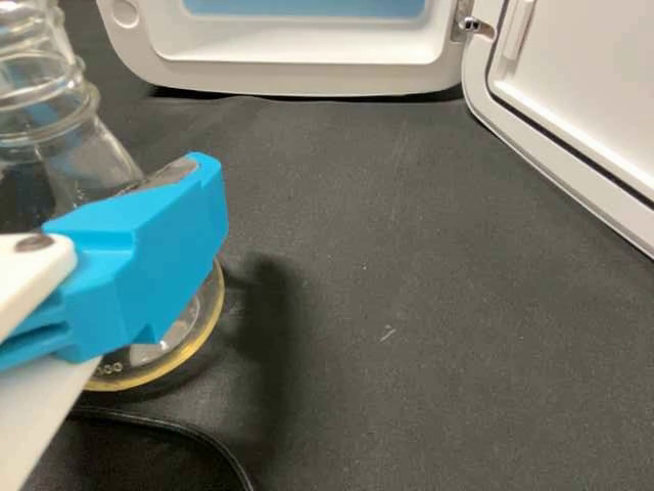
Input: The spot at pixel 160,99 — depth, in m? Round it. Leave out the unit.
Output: 0.37
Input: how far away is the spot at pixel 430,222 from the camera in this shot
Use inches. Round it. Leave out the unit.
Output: 11
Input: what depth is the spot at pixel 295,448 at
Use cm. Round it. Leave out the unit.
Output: 17
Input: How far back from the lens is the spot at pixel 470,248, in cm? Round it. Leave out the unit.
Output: 26
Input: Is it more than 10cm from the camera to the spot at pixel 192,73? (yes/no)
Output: Yes.
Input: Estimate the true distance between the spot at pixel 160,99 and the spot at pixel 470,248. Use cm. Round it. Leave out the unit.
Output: 27
